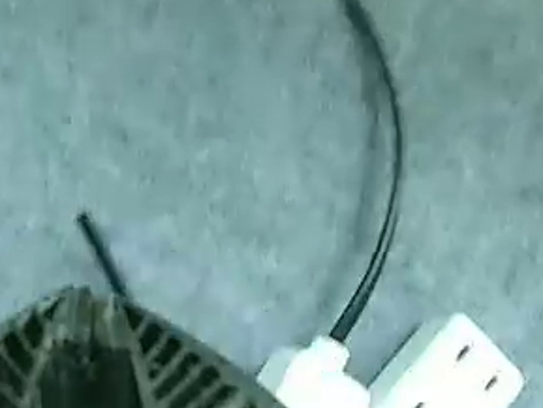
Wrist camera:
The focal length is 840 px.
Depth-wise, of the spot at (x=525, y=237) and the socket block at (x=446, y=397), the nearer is the socket block at (x=446, y=397).
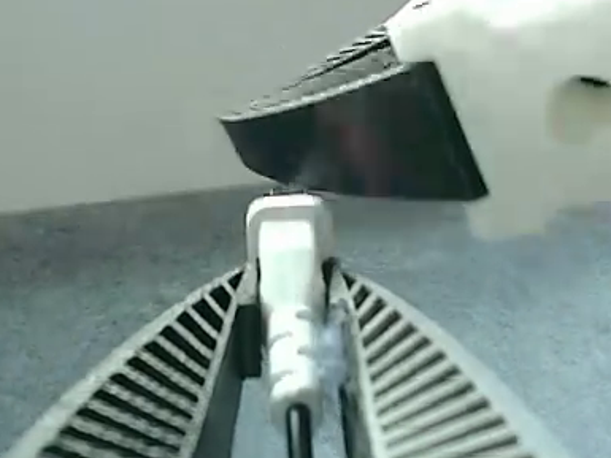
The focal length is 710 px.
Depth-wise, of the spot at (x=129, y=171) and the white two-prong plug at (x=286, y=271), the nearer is the white two-prong plug at (x=286, y=271).
